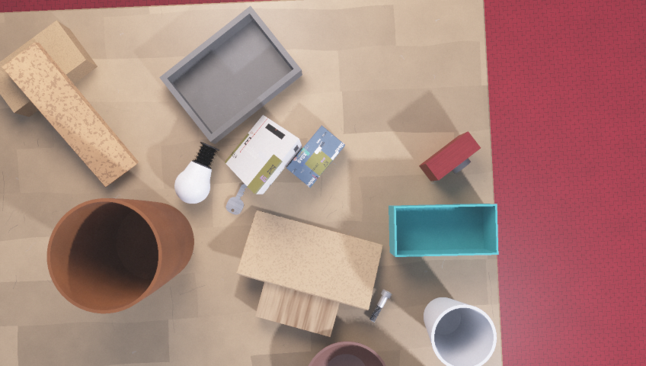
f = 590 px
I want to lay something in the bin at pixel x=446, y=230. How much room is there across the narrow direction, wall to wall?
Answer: about 0.053 metres
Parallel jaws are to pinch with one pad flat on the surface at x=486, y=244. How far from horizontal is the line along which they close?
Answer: about 2°
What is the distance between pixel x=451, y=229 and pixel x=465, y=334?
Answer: about 0.125 metres
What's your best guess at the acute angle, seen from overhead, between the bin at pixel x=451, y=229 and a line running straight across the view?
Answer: about 1°
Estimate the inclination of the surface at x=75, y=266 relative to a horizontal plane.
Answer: about 89°
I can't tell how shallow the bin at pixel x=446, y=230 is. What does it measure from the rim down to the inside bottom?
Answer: about 0.053 metres
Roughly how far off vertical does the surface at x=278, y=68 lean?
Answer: about 90°
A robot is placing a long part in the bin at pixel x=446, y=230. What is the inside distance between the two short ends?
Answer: about 0.114 metres
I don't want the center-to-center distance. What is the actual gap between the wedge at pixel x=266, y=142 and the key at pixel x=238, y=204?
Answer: about 0.004 metres
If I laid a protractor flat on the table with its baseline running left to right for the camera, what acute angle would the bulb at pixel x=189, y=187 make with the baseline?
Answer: about 67°
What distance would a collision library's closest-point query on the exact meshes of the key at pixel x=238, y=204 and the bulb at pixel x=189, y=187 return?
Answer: about 0.026 metres
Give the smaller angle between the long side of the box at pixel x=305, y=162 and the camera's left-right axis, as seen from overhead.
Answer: about 50°
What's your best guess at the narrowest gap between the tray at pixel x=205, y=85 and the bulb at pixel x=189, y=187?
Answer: about 0.004 metres
